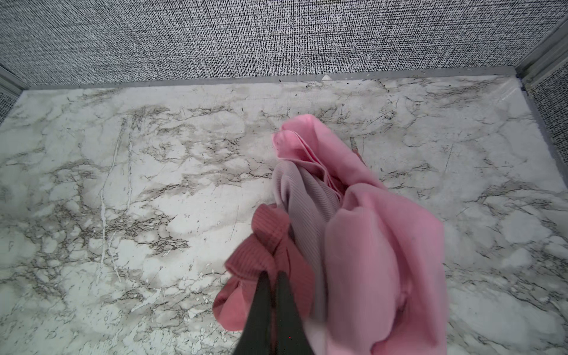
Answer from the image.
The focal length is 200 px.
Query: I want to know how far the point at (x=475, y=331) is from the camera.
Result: Roughly 23.8 centimetres.
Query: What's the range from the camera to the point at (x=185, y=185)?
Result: Its depth is about 35.7 centimetres.
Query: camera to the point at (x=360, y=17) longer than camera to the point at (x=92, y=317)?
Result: Yes
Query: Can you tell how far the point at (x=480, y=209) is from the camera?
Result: Roughly 28.6 centimetres from the viewpoint.
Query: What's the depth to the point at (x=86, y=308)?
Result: Around 30.0 centimetres.
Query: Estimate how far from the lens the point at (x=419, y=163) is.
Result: The camera is 32.1 centimetres from the point at (x=419, y=163).
